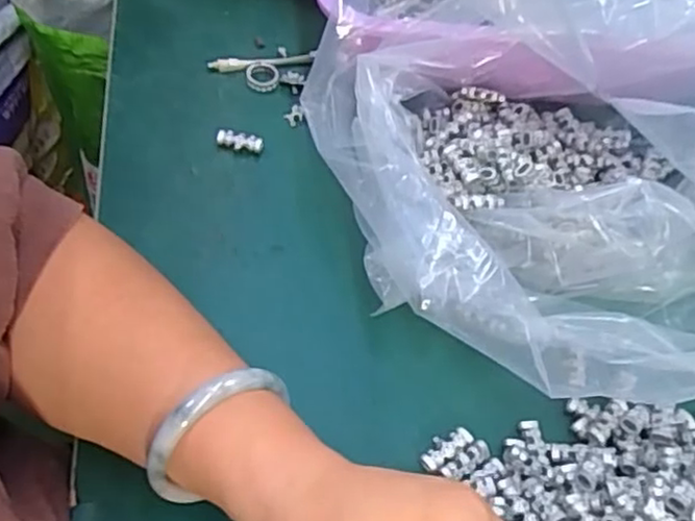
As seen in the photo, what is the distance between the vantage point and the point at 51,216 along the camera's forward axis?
31.9 cm

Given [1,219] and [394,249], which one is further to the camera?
[394,249]

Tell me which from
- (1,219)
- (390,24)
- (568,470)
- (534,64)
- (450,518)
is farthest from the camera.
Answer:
(534,64)

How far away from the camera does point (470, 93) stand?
47.3cm

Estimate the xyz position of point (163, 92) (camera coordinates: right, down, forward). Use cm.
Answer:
(-12.7, -11.5, 47.3)

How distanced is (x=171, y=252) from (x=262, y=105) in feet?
0.440

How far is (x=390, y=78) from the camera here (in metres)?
0.423

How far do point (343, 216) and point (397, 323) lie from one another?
0.082 m

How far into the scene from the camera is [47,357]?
29.9cm

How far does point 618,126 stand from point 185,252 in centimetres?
31.6

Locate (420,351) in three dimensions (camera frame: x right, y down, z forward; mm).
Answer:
(42, 53, 404)

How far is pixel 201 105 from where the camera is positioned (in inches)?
18.66

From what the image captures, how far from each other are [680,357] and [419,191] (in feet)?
0.503

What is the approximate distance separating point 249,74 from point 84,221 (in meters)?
0.205

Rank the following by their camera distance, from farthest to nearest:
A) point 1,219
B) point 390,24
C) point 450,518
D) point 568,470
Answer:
1. point 390,24
2. point 568,470
3. point 1,219
4. point 450,518

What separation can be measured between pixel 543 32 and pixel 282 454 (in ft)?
0.928

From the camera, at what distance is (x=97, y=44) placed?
1.990 feet

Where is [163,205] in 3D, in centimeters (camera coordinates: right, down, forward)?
(-11.6, -3.4, 43.0)

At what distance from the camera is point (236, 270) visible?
41.5 cm

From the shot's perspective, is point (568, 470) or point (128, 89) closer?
point (568, 470)

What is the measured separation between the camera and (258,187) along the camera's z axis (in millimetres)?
449

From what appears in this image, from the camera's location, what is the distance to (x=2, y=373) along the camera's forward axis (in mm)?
292
